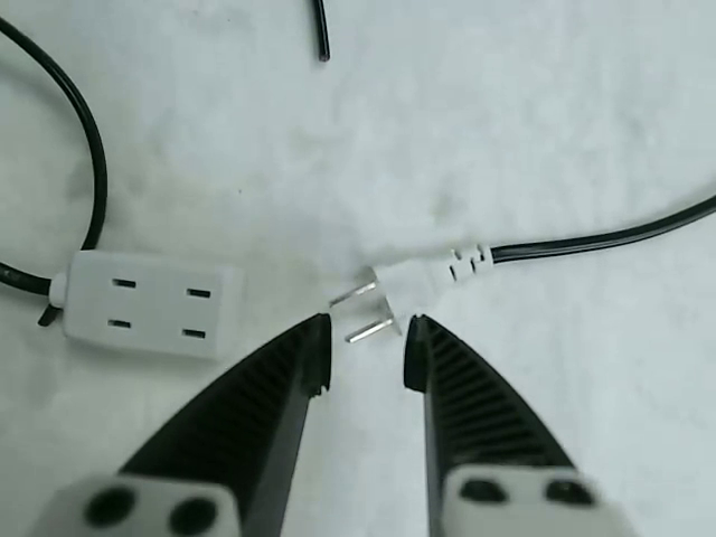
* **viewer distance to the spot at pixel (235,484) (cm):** 8.0
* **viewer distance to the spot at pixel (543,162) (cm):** 15.9
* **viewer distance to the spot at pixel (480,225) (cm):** 16.0
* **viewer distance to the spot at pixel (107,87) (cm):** 16.3
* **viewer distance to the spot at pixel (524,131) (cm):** 15.8
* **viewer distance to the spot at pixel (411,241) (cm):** 16.2
